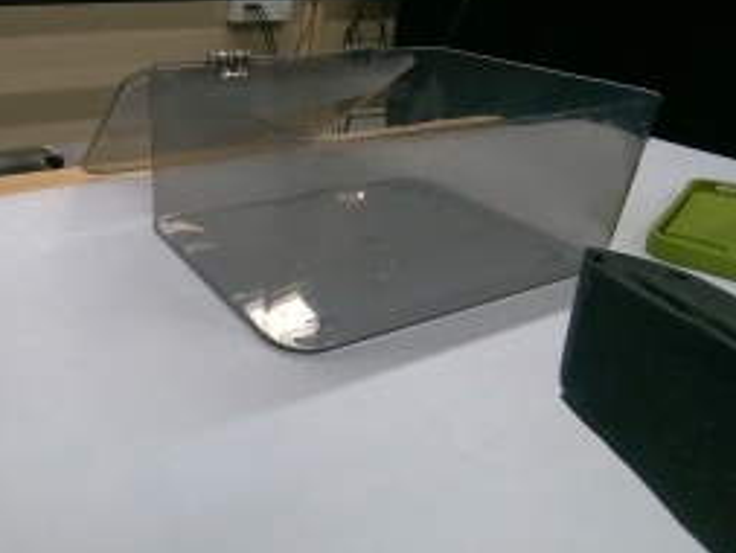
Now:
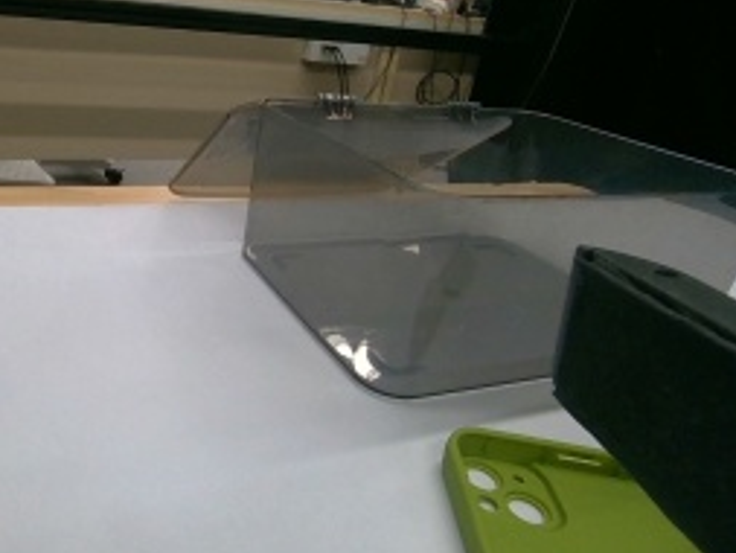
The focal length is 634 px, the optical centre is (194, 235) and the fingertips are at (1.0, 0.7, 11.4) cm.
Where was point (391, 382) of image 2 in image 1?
[303, 339]
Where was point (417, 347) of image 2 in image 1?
[323, 300]
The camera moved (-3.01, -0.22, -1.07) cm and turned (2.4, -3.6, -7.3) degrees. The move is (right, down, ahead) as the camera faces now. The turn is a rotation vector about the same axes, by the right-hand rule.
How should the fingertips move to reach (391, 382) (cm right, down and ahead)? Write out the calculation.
Match in image 1: (303, 339)
Lens distortion: small
Without the rotation = (303, 339) rotated by (-2.4, 3.6, 7.3) degrees = (329, 384)
Parallax in x = 329 - 391 = -62 px
Pixels from centre = 329 - 194 = 135 px
Depth = (focal length · move right - pixels from centre · move ahead) / parallax = (634 · (-3.01) - 135 · (-1.07)) / (-62) = (-1908.34 - (-144.45)) / (-62) = -1763.89 / (-62) = 28.4 cm
Right of the camera = (x - centre x) · depth / focal length = (391 - 194) · 28.4 / 634 = 8.8 cm
Down from the camera = (y - centre y) · depth / focal length = (382 - 235) · 28.4 / 634 = 6.6 cm
Offset = (right, down, depth) - fingertips = (8.8, 6.6, 28.4) - (1.0, 0.7, 11.4) = (7.8, 5.9, 17.0) cm
Between the fingers? no
